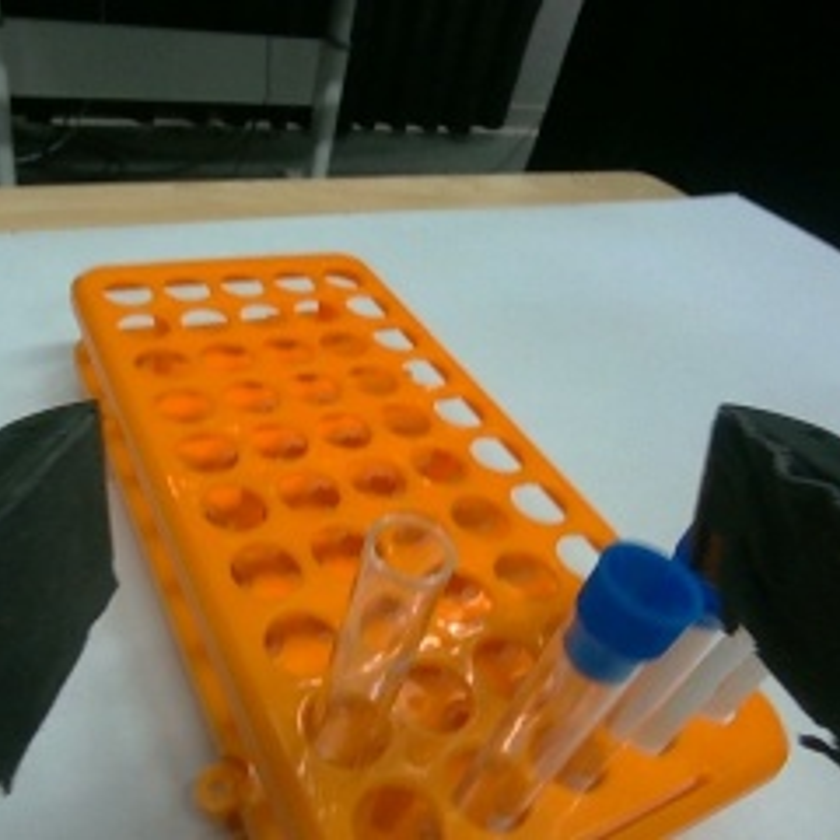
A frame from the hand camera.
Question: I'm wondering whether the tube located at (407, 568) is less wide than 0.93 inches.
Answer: yep

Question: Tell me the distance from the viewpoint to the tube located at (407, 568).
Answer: 5.1 inches

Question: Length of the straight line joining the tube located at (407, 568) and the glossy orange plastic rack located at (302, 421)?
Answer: 4.4 inches

